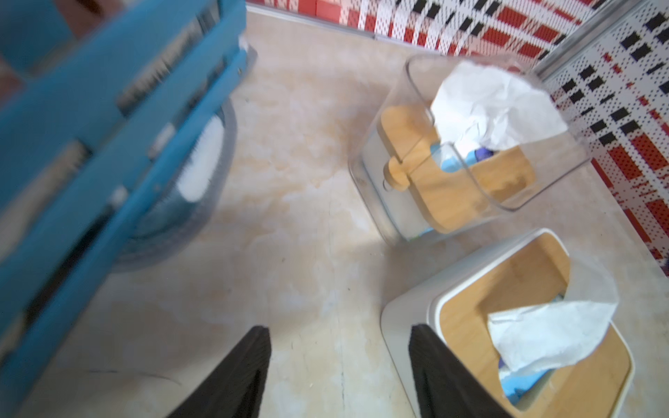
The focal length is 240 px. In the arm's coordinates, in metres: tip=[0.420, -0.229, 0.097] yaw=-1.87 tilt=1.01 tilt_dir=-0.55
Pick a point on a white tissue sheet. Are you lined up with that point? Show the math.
White tissue sheet: at (547, 335)
Where the gripper would land if lowered vertically: (294, 340)
Error right in the image ≈ 0.148 m
Error up in the image ≈ 0.002 m
Image right, in the arm's axes = (cos(yaw), sin(yaw)) = (cos(-1.87), sin(-1.87)) = (-0.295, -0.956)
Image up, in the arm's axes = (-sin(yaw), cos(yaw)) = (0.956, -0.295)
Move = error right × image right + error up × image up = 0.148 × (-0.295, -0.956) + 0.002 × (0.956, -0.295) = (-0.042, -0.142) m
Target = tip + move = (0.420, -0.229) + (-0.042, -0.142) = (0.378, -0.371) m
Length of the move = √((-0.042)² + (-0.142)²) = 0.148 m
Lined up (within 0.02 m)? 0.148 ≥ 0.02, so no
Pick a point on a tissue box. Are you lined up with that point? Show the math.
Tissue box: at (516, 273)
Where the gripper would land if lowered vertically: (294, 340)
Error right in the image ≈ 0.159 m
Error up in the image ≈ 0.043 m
Image right, in the arm's axes = (cos(yaw), sin(yaw)) = (cos(-1.87), sin(-1.87)) = (-0.295, -0.956)
Image up, in the arm's axes = (-sin(yaw), cos(yaw)) = (0.956, -0.295)
Move = error right × image right + error up × image up = 0.159 × (-0.295, -0.956) + 0.043 × (0.956, -0.295) = (-0.006, -0.165) m
Target = tip + move = (0.420, -0.229) + (-0.006, -0.165) = (0.414, -0.394) m
Length of the move = √((-0.006)² + (-0.165)²) = 0.165 m
Lined up (within 0.02 m)? 0.165 ≥ 0.02, so no
